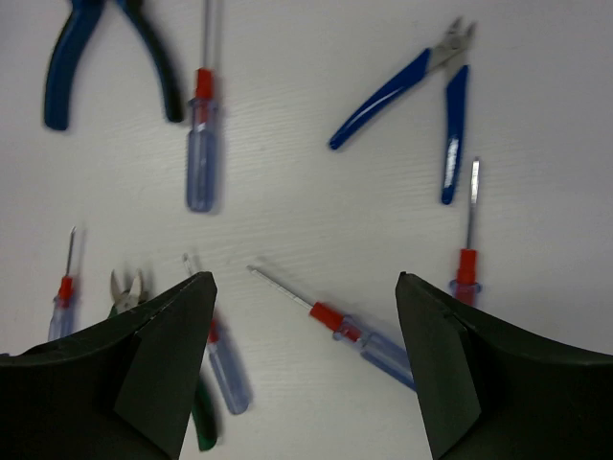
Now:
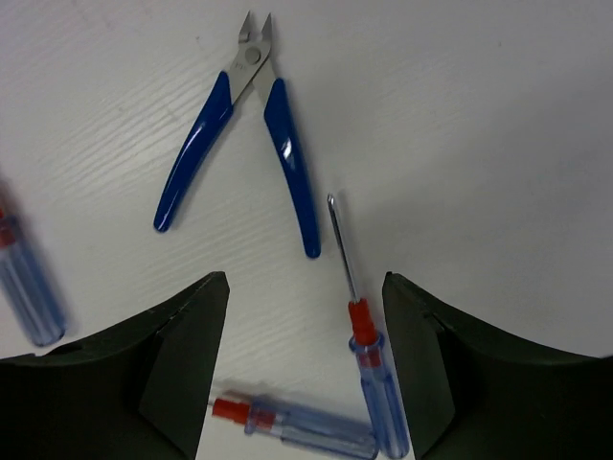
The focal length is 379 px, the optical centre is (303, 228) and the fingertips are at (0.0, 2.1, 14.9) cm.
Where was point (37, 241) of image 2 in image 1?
[222, 130]
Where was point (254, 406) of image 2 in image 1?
[346, 319]
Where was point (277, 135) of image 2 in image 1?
[452, 103]
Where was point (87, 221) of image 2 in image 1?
[271, 126]
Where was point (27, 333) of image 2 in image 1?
[186, 195]
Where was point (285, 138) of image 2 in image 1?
[456, 108]
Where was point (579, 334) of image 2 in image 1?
out of view
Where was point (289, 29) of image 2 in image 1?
[486, 34]
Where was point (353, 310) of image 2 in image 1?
[464, 255]
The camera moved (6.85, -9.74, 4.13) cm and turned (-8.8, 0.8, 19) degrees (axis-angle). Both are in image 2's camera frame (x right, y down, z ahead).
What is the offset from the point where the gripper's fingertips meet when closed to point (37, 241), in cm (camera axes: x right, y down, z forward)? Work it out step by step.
Same point in image 1: (222, 130)
Lens distortion: small
With the camera's turn undone = (222, 130) rotated by (8.8, -0.8, -19) degrees = (174, 101)
Shift in y = 101 - 241 = -140 px
Pixels from centre = 101 - 228 = -127 px
Depth = (focal length * move down - pixels from centre * move ahead) / shift = (379 * (-9.74) - (-127) * 4.13) / (-140) = (-3691.46 - (-524.51)) / (-140) = -3166.95 / (-140) = 22.6 cm
Right of the camera ≈ -16.1 cm
Down from the camera ≈ 0.8 cm
From the fingertips = (right, down, depth) - fingertips = (-16.1, 0.8, 22.6) - (0.0, 2.1, 14.9) = (-16.1, -1.3, 7.7) cm
If I closed now, would that point be between the fingertips? no
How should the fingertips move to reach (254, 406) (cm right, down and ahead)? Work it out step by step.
Same point in image 1: (346, 319)
Lens distortion: small
With the camera's turn undone = (346, 319) rotated by (8.8, -0.8, -19) degrees = (357, 243)
Shift in y = 243 - 406 = -163 px
Pixels from centre = 243 - 228 = 15 px
Depth = (focal length * move down - pixels from centre * move ahead) / shift = (379 * (-9.74) - 15 * 4.13) / (-163) = (-3691.46 - 61.95) / (-163) = -3753.41 / (-163) = 23.0 cm
Right of the camera = (x - centre x) * depth / focal length = (254 - 303) * 23.0 / 379 = -3.0 cm
Down from the camera = (y - centre y) * depth / focal length = (406 - 228) * 23.0 / 379 = 10.8 cm
From the fingertips = (right, down, depth) - fingertips = (-3.0, 10.8, 23.0) - (0.0, 2.1, 14.9) = (-3.0, 8.7, 8.1) cm
If I closed now, would that point be between the fingertips? no
